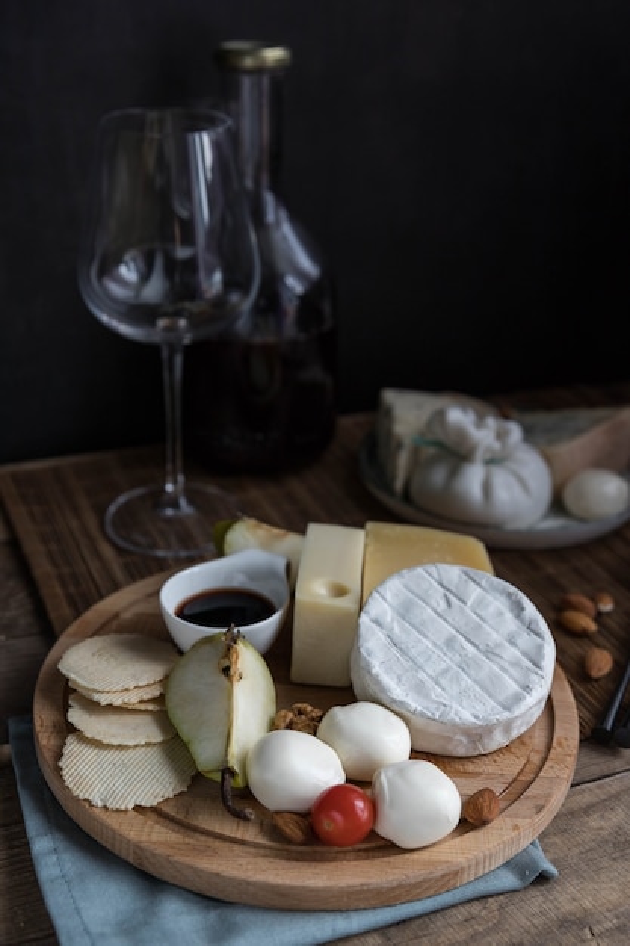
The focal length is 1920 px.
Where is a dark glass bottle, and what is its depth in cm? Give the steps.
Location: (287, 315)
Edges: (266, 46), (266, 472)
Apparent size = 472 − 46 = 426 px
Actual size ≈ 26.7 cm
Distance = focal length × actual size ÷ apparent size = 1920 × 26.7 ÷ 426 = 120.3 cm
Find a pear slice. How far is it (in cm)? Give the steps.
Location: (221, 706)
Edges: (218, 632), (231, 813)
Apparent size = √((231 − 218)² + (813 − 632)²) = 181 px
Actual size ≈ 8.7 cm
Distance = focal length × actual size ÷ apparent size = 1920 × 8.7 ÷ 181 = 92.3 cm
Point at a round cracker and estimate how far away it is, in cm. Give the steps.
Location: (126, 771)
Edges: (61, 769), (194, 772)
Apparent size = √((194 − 61)² + (772 − 769)²) = 133 px
Actual size ≈ 6.3 cm
Distance = focal length × actual size ÷ apparent size = 1920 × 6.3 ÷ 133 = 90.9 cm
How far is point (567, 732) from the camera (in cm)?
95.5
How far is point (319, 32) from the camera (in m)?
1.22
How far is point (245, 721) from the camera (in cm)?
91.1
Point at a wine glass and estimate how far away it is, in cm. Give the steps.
Location: (166, 284)
Edges: (166, 109), (169, 553)
Apparent size = √((169 − 166)² + (553 − 109)²) = 444 px
Actual size ≈ 25.7 cm
Distance = focal length × actual size ÷ apparent size = 1920 × 25.7 ÷ 444 = 111.1 cm
